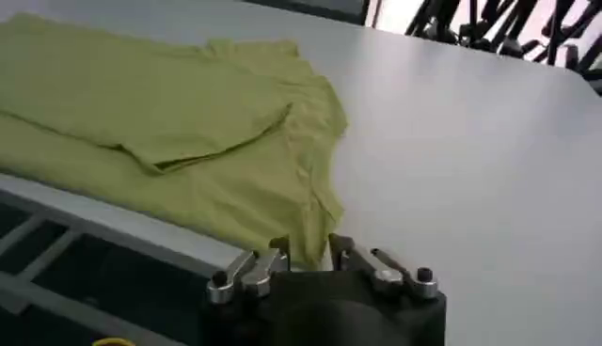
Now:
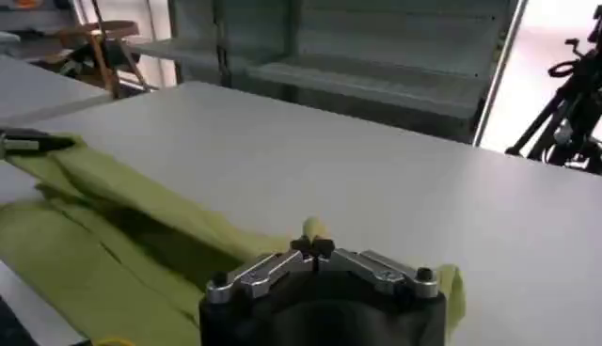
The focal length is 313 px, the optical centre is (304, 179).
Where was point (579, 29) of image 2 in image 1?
out of view
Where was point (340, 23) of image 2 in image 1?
out of view
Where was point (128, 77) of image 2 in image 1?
out of view
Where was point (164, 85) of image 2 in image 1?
out of view
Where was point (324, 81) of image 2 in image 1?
out of view
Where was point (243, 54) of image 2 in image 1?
out of view
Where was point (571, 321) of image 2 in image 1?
[415, 123]
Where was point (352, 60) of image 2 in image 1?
out of view
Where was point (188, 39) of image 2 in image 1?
out of view
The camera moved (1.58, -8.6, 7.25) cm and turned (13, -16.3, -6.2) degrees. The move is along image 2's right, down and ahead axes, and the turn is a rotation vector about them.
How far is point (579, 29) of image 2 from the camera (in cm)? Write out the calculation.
Match in image 1: out of view, so can't triangulate
Depth ≈ 100.7 cm
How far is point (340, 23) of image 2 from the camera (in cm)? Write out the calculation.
Match in image 1: out of view, so can't triangulate
Depth ≈ 138.5 cm
